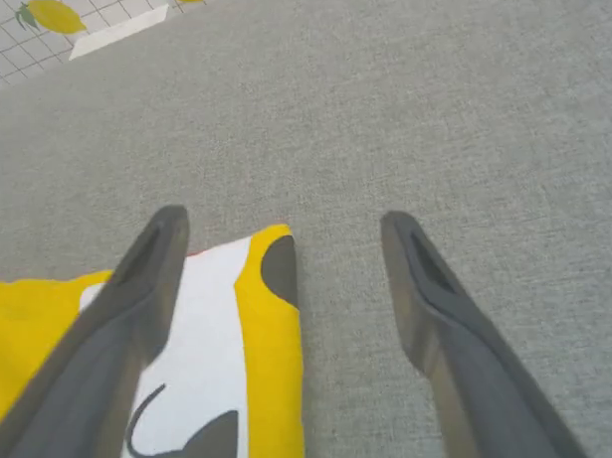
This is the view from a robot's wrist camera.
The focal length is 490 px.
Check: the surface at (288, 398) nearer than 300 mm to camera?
yes
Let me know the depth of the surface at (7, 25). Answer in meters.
Looks like 0.880 m.
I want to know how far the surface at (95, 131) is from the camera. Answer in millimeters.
Approximately 306 mm.
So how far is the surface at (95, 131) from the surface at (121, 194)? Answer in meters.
Looks like 0.073 m.
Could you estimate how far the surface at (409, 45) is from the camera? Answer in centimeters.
That's 24.7 cm.
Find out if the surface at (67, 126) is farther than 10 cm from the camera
yes
